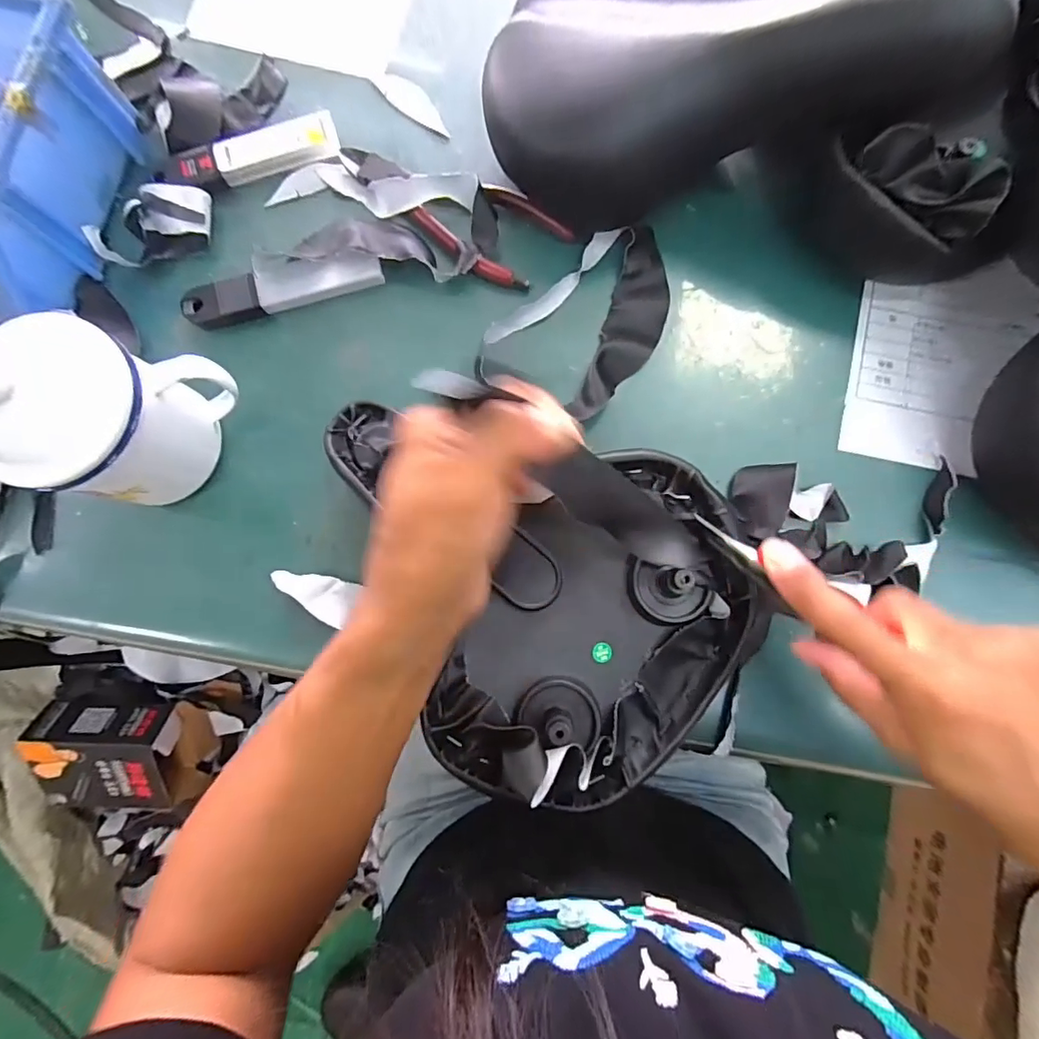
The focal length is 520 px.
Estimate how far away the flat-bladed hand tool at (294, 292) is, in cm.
33.7
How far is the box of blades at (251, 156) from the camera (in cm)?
34.6
